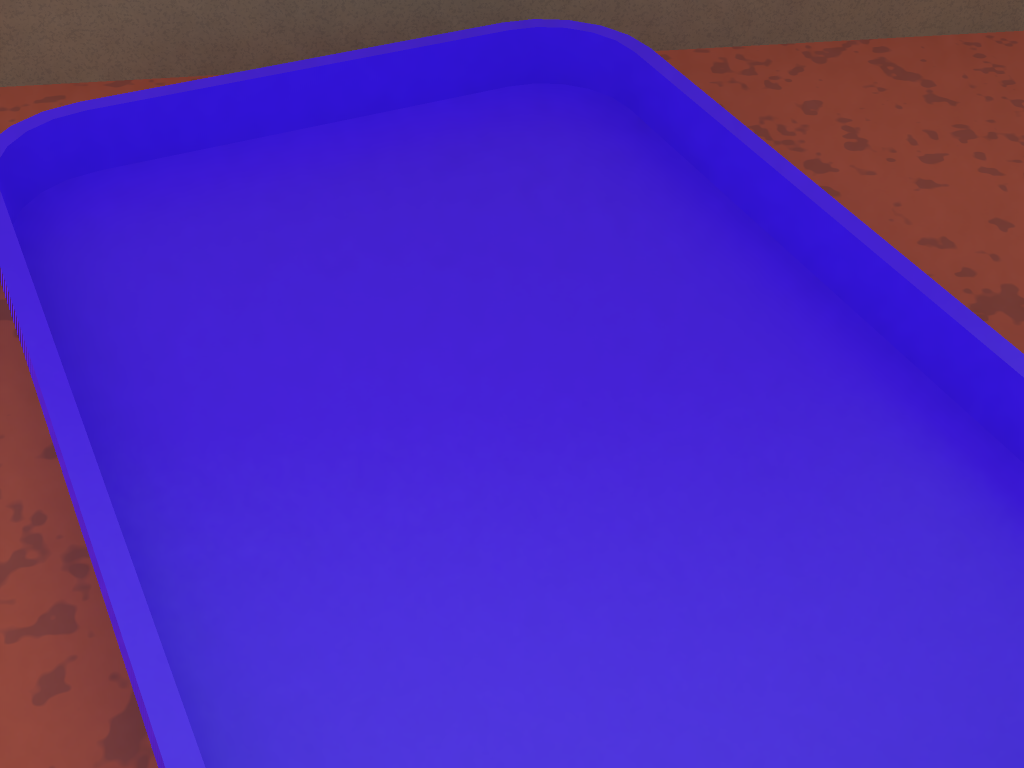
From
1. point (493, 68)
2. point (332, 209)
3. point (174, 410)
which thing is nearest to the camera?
point (174, 410)

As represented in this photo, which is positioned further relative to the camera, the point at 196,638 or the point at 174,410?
the point at 174,410

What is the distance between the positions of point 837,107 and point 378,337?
139mm

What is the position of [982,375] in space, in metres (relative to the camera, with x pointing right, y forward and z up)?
(0.078, 0.227, 0.001)

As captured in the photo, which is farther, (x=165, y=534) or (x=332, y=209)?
(x=332, y=209)

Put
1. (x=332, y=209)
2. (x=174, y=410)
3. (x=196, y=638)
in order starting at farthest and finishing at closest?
(x=332, y=209) → (x=174, y=410) → (x=196, y=638)

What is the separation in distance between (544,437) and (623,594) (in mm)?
36

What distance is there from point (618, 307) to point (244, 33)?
12.9 centimetres

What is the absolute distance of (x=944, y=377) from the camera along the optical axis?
0.24 meters

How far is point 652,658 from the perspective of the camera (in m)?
0.19

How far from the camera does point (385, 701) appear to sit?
18.4cm

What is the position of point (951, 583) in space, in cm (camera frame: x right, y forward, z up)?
(6.5, 20.3, -3.0)

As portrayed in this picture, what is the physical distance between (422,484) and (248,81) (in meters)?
0.12

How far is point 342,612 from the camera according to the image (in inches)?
7.71

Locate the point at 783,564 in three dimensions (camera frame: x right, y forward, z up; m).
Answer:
(0.041, 0.205, -0.027)

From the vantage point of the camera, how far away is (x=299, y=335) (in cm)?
24.6

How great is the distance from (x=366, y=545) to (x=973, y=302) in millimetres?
131

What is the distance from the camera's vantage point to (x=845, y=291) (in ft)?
0.84

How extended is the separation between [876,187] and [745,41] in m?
0.07

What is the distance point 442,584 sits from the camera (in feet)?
0.66

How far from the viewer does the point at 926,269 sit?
271mm

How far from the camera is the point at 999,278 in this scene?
0.884 feet
